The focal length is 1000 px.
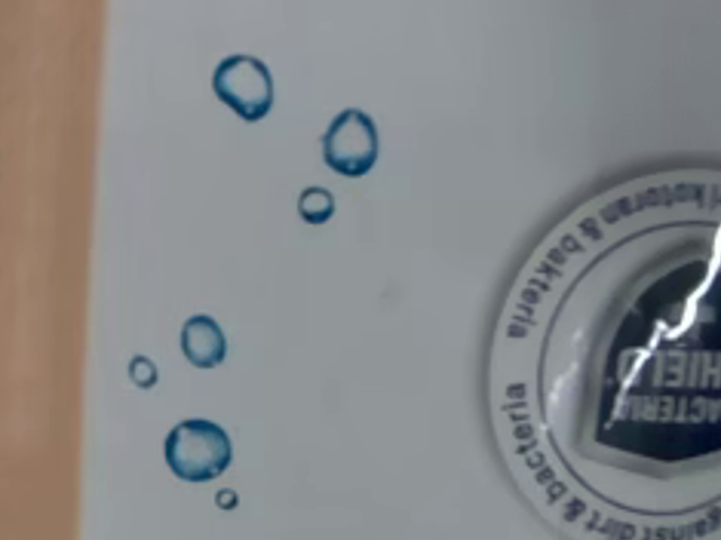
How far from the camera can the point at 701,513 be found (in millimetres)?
66

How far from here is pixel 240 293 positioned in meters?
0.059

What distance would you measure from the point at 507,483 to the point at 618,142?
0.070 feet

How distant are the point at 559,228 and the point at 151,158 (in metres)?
0.024

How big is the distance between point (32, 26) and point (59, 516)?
1.17 inches

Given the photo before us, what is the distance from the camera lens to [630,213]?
0.205ft

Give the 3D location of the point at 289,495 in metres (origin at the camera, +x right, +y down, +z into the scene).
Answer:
(-0.004, 0.014, 0.061)

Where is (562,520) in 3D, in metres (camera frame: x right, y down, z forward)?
(0.012, 0.016, 0.065)

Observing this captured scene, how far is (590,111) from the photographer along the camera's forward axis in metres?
0.061

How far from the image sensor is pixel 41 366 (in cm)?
5.8

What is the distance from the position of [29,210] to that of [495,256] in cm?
2.8

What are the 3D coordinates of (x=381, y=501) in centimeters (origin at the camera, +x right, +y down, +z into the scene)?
(0.1, 1.4, 6.3)

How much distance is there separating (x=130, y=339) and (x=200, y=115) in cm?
1.4

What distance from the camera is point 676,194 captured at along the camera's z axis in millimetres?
63

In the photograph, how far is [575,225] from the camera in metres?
0.062

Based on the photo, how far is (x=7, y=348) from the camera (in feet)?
0.188

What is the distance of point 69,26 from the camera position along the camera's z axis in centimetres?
5.6
